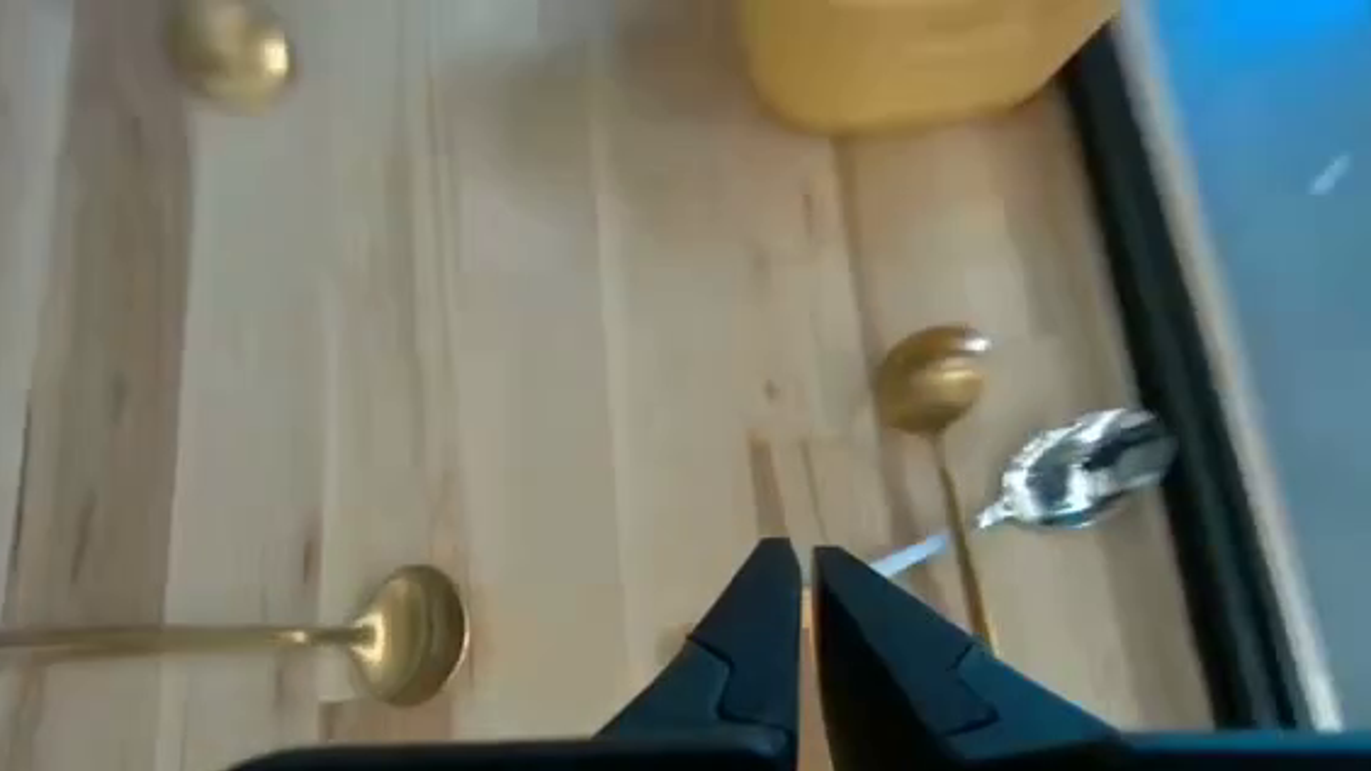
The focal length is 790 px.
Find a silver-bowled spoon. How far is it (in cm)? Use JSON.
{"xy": [1085, 463], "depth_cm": 25.6}
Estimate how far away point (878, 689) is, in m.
0.072
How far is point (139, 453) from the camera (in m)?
0.241
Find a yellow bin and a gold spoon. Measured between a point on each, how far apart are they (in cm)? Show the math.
Yellow bin: pixel (864, 64), depth ≈ 25.2 cm
Gold spoon: pixel (404, 636), depth ≈ 22.5 cm
Difference in the image plane ≈ 22.3 cm
Depth difference = 25.2 − 22.5 = 2.7 cm
Distance = √(difference in the image plane² + depth difference²) = √(22.3² + 2.7²) = 22.5 cm
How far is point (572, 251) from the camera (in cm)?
27.4
